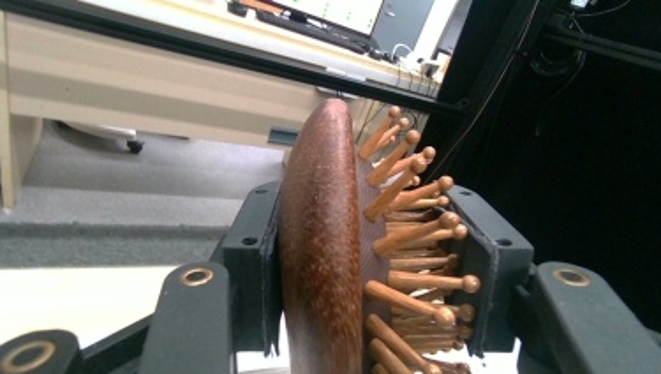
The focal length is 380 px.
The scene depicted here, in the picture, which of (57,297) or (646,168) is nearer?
(57,297)

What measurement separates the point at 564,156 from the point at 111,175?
165.6 cm

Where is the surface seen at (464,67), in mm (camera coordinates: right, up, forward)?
(438, 390, 1266)

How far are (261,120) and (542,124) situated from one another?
978 millimetres

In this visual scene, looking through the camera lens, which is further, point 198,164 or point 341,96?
point 198,164

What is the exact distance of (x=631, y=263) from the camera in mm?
1083

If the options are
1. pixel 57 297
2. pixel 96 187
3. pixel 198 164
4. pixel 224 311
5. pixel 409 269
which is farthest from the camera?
pixel 198 164

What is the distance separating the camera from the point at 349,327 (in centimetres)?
6.9

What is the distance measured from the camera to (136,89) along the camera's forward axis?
116.7 cm

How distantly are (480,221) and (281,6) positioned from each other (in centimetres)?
161.6

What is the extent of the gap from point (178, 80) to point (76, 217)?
573mm

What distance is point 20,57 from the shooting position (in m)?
1.008

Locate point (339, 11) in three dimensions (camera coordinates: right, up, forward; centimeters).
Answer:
(3.5, 73.1, 160.1)

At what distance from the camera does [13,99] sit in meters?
1.054

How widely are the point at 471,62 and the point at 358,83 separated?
423 millimetres

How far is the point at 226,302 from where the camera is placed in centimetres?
6.4

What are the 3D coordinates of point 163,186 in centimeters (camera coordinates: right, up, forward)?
(-69.4, 0.3, 156.5)

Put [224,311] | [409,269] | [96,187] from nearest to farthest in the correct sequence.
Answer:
1. [224,311]
2. [409,269]
3. [96,187]

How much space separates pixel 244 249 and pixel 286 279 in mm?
11

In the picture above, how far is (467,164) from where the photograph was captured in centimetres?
137.4

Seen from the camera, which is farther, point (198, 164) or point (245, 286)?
point (198, 164)

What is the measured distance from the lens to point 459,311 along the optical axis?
0.084 m

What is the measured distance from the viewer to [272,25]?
4.435 feet
